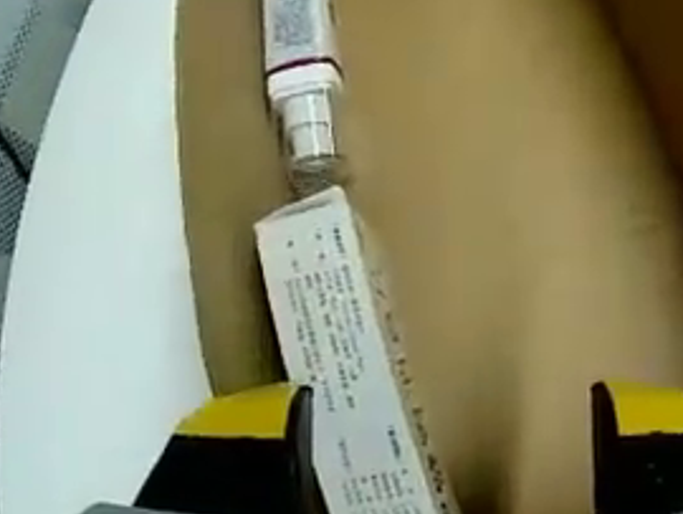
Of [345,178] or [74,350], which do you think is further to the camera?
[74,350]

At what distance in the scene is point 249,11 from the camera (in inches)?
7.72

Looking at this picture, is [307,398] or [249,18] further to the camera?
[249,18]

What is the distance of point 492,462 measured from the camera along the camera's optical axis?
17.5cm

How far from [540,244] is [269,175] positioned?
0.325 ft

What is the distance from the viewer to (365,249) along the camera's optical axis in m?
0.147

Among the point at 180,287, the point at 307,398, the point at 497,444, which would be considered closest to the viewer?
the point at 307,398

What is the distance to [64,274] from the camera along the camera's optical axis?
0.801 feet

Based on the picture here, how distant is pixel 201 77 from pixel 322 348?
84mm

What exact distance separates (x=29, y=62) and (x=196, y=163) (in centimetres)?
22.9

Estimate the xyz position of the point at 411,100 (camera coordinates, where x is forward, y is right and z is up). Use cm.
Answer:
(20.5, 2.7, 6.3)

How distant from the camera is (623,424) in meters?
0.083

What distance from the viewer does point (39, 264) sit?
0.822 feet

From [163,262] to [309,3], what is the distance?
0.414 ft

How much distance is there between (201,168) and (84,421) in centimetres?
16.4

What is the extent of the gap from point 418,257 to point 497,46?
0.093m

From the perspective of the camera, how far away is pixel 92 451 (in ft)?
0.739

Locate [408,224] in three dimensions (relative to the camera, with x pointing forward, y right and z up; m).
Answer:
(0.197, 0.025, 0.012)

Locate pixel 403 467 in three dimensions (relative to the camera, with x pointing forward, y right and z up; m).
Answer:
(0.126, 0.013, -0.053)

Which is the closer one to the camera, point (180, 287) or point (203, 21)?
point (203, 21)

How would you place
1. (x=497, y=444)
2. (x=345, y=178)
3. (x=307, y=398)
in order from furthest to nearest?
(x=345, y=178)
(x=497, y=444)
(x=307, y=398)

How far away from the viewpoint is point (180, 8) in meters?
0.140

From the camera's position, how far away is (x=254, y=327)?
0.467 ft
